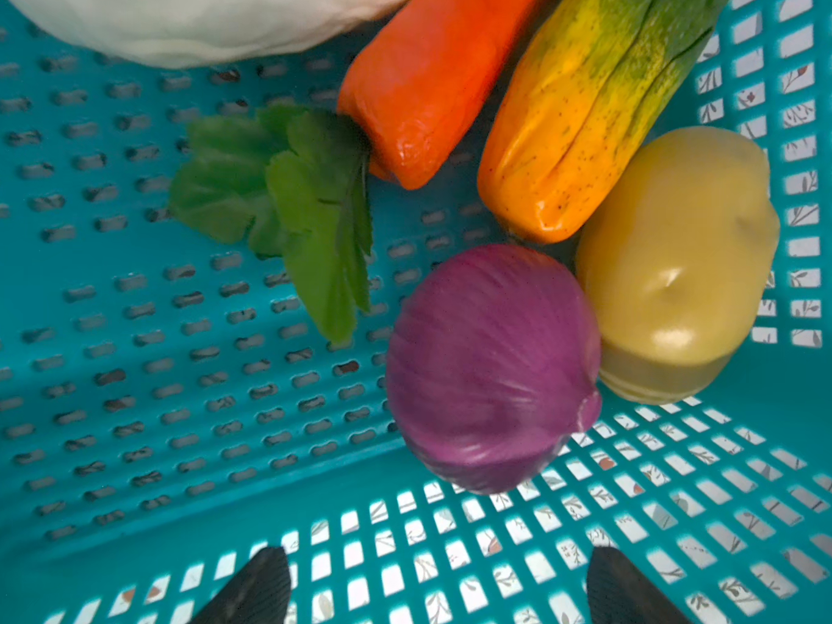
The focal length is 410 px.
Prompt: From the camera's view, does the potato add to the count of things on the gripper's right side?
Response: yes

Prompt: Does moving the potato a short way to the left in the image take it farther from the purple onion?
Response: no

